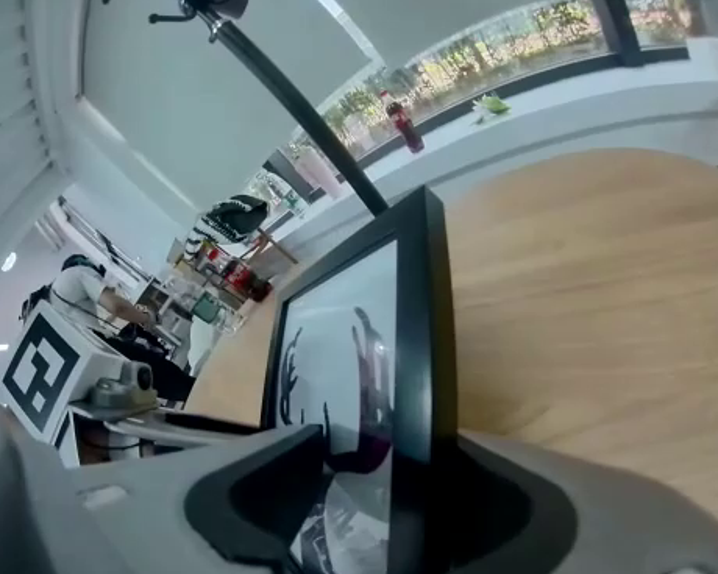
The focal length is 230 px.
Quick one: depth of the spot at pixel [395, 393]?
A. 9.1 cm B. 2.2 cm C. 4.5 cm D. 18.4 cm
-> A. 9.1 cm
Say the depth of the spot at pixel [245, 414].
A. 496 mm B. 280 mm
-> B. 280 mm
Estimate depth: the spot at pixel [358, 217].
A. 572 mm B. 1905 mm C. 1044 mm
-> C. 1044 mm
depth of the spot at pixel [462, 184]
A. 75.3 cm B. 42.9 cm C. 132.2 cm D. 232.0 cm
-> A. 75.3 cm
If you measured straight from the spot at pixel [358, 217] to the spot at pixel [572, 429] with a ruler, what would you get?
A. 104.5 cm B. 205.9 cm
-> A. 104.5 cm
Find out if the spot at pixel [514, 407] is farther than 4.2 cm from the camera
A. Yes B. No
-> A. Yes
